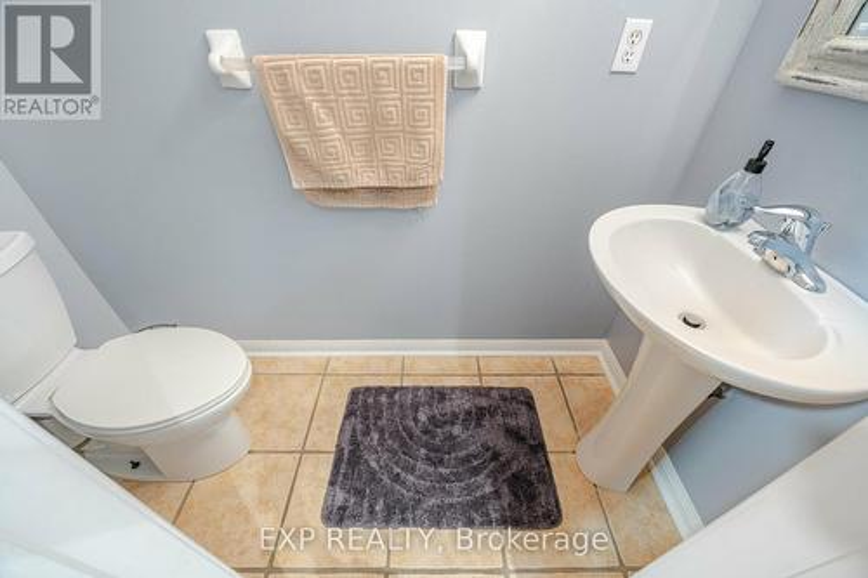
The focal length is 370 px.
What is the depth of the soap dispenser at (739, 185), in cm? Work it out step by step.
Opposite edges: (774, 143), (703, 216)
True size ≈ 22.3 cm
Size in pixels = sqrt((774 - 703)^2 + (216 - 143)^2) = 102 px
Distance = focal length * true size / size in pixels = 370 * 22.3 / 102 = 80.9 cm
